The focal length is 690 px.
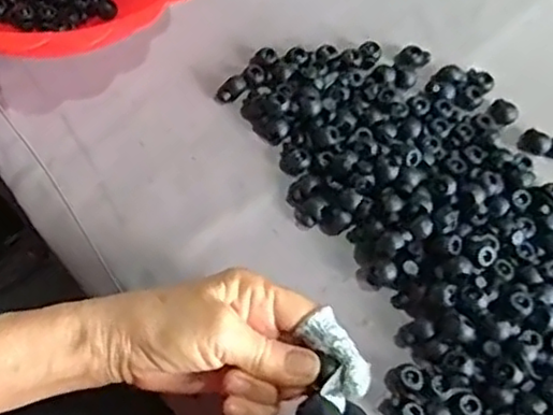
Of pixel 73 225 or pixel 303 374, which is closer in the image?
pixel 303 374

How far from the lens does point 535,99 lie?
52.8 cm

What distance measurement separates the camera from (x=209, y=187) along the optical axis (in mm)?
438

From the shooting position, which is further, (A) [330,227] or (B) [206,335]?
(A) [330,227]

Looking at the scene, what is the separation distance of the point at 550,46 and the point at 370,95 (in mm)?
153

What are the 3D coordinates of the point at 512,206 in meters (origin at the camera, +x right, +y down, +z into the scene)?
(0.138, -0.001, 0.470)

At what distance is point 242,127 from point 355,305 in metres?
0.135

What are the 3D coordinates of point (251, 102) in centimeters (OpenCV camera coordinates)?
(-1.9, -7.0, 46.9)

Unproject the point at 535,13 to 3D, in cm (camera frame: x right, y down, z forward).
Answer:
(18.3, -14.4, 56.5)

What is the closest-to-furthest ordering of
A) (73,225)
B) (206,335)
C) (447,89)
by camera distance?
(206,335)
(73,225)
(447,89)

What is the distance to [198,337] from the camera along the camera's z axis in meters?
0.333

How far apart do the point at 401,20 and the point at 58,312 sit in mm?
336

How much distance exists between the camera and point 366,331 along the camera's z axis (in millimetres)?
424

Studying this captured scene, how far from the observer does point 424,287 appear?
1.400ft

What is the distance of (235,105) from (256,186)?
0.066 metres

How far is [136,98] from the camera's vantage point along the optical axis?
458 millimetres

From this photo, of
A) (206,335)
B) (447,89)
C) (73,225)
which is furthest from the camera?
(447,89)

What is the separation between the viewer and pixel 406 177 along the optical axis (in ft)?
1.483

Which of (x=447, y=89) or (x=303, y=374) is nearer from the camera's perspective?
(x=303, y=374)

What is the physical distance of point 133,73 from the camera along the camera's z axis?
465 mm

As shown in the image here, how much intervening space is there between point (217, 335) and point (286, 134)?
16.7 centimetres

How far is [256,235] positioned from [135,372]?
0.120m

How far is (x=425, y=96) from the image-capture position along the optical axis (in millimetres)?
501
